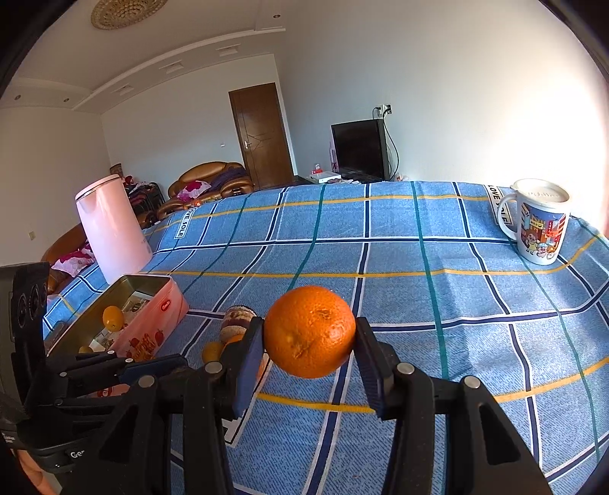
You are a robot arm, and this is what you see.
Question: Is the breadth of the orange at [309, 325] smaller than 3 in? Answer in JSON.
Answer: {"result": true}

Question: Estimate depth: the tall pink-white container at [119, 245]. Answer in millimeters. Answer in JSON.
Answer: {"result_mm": 365}

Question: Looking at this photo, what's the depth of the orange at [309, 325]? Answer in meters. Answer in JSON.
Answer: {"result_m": 0.099}

